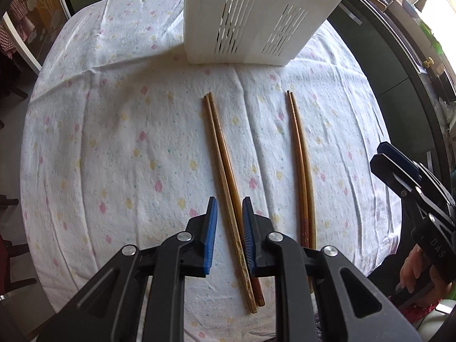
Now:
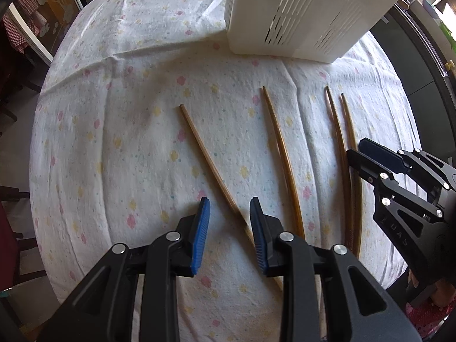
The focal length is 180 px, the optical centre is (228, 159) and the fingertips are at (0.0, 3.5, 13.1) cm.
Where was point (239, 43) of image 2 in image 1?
[194, 54]
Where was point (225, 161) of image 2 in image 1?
[177, 156]
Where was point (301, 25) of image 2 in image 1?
[246, 34]
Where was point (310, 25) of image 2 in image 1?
[254, 32]
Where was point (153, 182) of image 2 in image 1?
[120, 174]
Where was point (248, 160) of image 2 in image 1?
[196, 155]
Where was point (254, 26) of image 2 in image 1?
[203, 39]
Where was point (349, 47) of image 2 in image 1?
[298, 49]
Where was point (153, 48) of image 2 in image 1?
[124, 62]
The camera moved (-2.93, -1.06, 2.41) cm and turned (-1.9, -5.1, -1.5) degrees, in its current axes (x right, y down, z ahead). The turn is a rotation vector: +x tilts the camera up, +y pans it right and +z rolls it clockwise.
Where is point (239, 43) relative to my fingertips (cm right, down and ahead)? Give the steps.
Same point in image 1: (194, 54)
Lens distortion: too large to triangulate
Depth by eye ≈ 13.9 cm
Right of the camera ≈ 1.0 cm
Down from the camera ≈ -10.5 cm
Offset = (right, down, depth) - fingertips = (1.0, -10.5, 13.9) - (0.0, 3.5, 13.1) = (1.0, -14.0, 0.8) cm
Between the fingers? no
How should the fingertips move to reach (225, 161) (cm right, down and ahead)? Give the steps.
Same point in image 1: (177, 156)
Lens distortion: small
Without the rotation = (177, 156) rotated by (1.9, 5.1, 1.5) degrees = (194, 149)
Shift in x = 194 - 225 = -31 px
Pixels from centre = 194 - 228 = -34 px
Depth = (focal length · move right - pixels from centre · move ahead) / shift = (180 · (-2.93) - (-34) · 2.41) / (-31) = (-527.4 - (-81.94)) / (-31) = -445.46 / (-31) = 14.4 cm
Right of the camera = (x - centre x) · depth / focal length = (225 - 228) · 14.4 / 180 = -0.2 cm
Down from the camera = (y - centre y) · depth / focal length = (161 - 159) · 14.4 / 180 = 0.2 cm
Offset = (right, down, depth) - fingertips = (-0.2, 0.2, 14.4) - (0.0, 3.5, 13.1) = (-0.2, -3.3, 1.3) cm
Between the fingers? no
